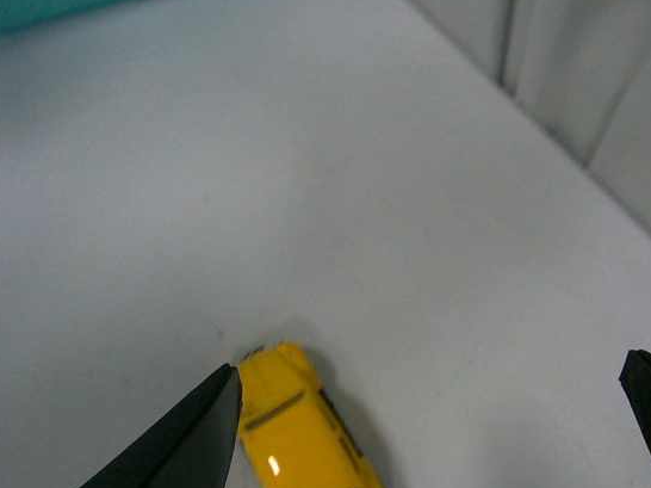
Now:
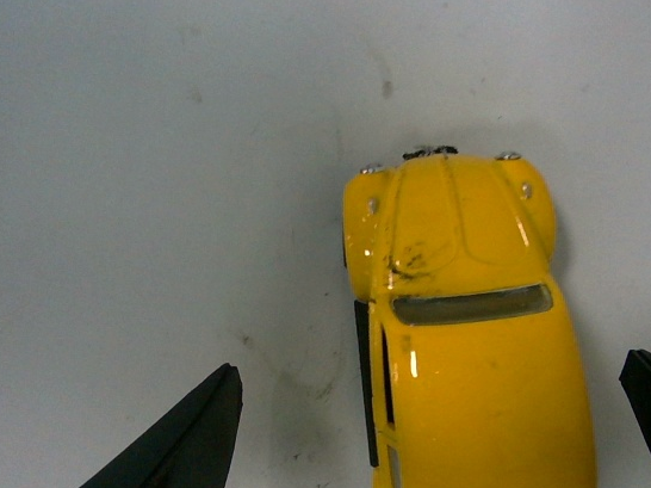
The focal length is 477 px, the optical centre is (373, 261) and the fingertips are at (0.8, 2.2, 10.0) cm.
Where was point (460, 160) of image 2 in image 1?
[259, 355]
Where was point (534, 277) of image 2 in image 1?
[300, 388]
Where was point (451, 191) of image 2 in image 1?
[256, 372]
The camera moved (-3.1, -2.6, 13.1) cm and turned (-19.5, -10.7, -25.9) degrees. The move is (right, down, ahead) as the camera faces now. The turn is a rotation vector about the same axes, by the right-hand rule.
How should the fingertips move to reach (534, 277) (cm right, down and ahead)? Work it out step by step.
Same point in image 1: (300, 388)
Lens distortion: small
Corrected for the turn = (300, 388) rotated by (19.5, 10.7, 25.9) degrees = (378, 204)
Parallax in x = 378 - 534 = -156 px
Pixels from centre = 378 - 373 = 5 px
Depth = (focal length × move right - pixels from centre × move ahead) / parallax = (477 × (-3.1) - 5 × 13.1) / (-156) = (-1478.7 - 65.5) / (-156) = -1544.2 / (-156) = 9.9 cm
Right of the camera = (x - centre x) × depth / focal length = (534 - 373) × 9.9 / 477 = 3.3 cm
Down from the camera = (y - centre y) × depth / focal length = (277 - 261) × 9.9 / 477 = 0.3 cm
From the fingertips = (right, down, depth) - fingertips = (3.3, 0.3, 9.9) - (0.8, 2.2, 10.0) = (2.5, -1.9, -0.1) cm
Would closing now pinch that exact spot? maybe
